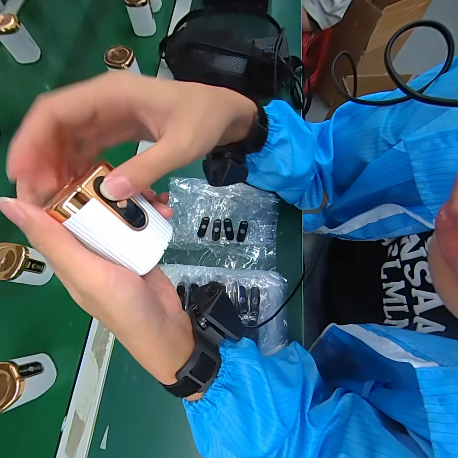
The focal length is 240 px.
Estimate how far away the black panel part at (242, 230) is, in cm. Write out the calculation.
Edges: (245, 220), (239, 242)
True span ≈ 4.0 cm
Span in the image = √((245 − 239)² + (242 − 220)²) = 23 px
Depth = focal length × true span / span in the image = 240 × 4.0 / 23 = 41.7 cm
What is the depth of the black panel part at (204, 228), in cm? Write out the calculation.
Edges: (206, 216), (199, 237)
True span ≈ 4.0 cm
Span in the image = √((206 − 199)² + (237 − 216)²) = 22 px
Depth = focal length × true span / span in the image = 240 × 4.0 / 22 = 43.6 cm
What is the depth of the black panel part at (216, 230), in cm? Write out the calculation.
Edges: (217, 219), (215, 241)
True span ≈ 4.0 cm
Span in the image = √((217 − 215)² + (241 − 219)²) = 22 px
Depth = focal length × true span / span in the image = 240 × 4.0 / 22 = 43.6 cm
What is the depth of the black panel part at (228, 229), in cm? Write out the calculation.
Edges: (226, 218), (230, 240)
True span ≈ 4.0 cm
Span in the image = √((230 − 226)² + (240 − 218)²) = 22 px
Depth = focal length × true span / span in the image = 240 × 4.0 / 22 = 43.6 cm
